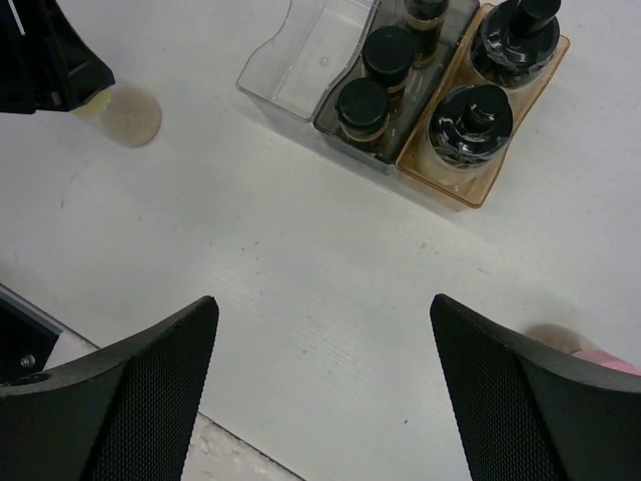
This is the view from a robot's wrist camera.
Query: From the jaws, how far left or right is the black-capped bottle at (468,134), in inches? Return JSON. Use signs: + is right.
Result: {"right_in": 3.9}
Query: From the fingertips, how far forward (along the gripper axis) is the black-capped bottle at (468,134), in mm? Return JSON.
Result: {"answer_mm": 154}
